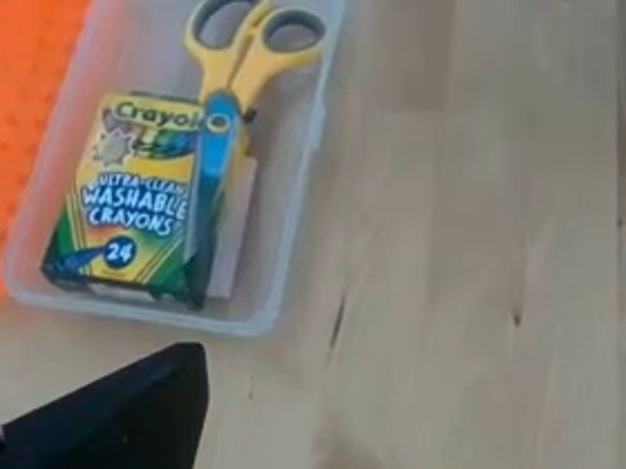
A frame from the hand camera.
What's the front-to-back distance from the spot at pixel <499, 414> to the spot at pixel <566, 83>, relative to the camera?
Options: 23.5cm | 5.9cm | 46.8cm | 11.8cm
5.9cm

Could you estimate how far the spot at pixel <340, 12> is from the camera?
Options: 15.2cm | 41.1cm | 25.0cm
41.1cm

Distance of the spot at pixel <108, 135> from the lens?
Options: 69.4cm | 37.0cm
37.0cm

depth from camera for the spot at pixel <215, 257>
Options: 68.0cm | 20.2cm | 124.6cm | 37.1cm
37.1cm

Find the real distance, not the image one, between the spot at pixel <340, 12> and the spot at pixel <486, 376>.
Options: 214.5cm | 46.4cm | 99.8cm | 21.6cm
21.6cm

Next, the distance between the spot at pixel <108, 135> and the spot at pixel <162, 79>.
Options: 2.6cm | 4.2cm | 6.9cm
6.9cm

